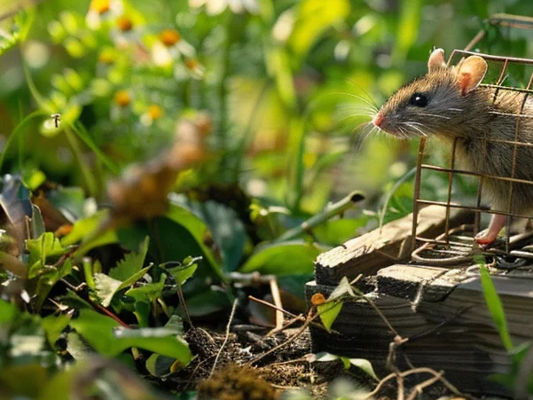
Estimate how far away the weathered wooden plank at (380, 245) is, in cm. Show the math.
Edge pixels: (314, 277), (446, 218)
Actual size ≈ 31.0 cm
Size in the image = √((446 - 314)² + (277 - 218)²) = 145 px
Focal length ≈ 1120 px
Depth = focal length · actual size / size in the image = 1120 · 31.0 / 145 = 239.4 cm
